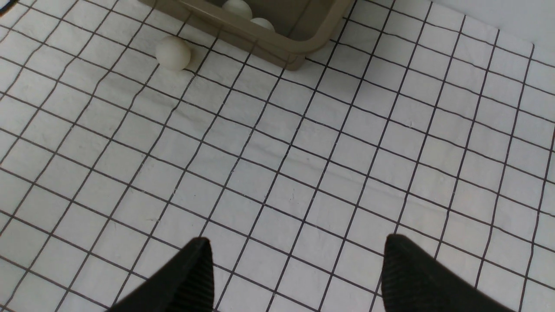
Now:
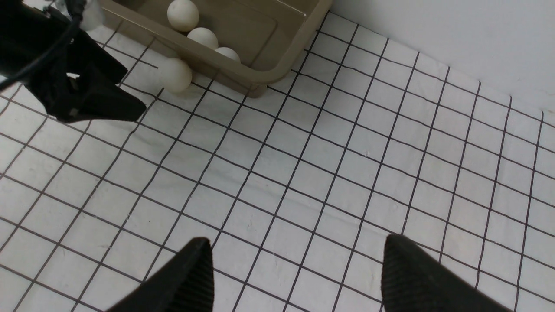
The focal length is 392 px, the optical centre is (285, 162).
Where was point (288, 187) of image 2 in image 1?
[329, 160]
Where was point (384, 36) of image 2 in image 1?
[427, 0]
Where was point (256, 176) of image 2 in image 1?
[297, 150]
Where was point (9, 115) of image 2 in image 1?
[58, 95]
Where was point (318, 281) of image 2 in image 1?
[363, 253]
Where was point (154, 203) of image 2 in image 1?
[198, 178]
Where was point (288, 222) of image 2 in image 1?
[330, 195]
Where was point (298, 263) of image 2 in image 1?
[342, 236]
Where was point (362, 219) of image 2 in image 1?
[407, 192]
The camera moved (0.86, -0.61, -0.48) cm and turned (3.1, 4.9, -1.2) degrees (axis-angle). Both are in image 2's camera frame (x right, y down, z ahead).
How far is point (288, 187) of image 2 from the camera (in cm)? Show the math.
In image 1: (329, 160)
Lens distortion: small
Corrected for the turn = (329, 160) rotated by (-3.1, -4.9, 1.2) degrees = (295, 182)
Shift in x = 295 - 288 = 7 px, too small to triangulate
Depth: about 45.7 cm
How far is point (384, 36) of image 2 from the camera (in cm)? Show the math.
In image 1: (427, 0)
Lens distortion: small
Corrected for the turn = (427, 0) rotated by (-3.1, -4.9, 1.2) degrees = (391, 31)
Shift in x = 391 - 384 = 7 px, too small to triangulate
Depth: about 56.9 cm
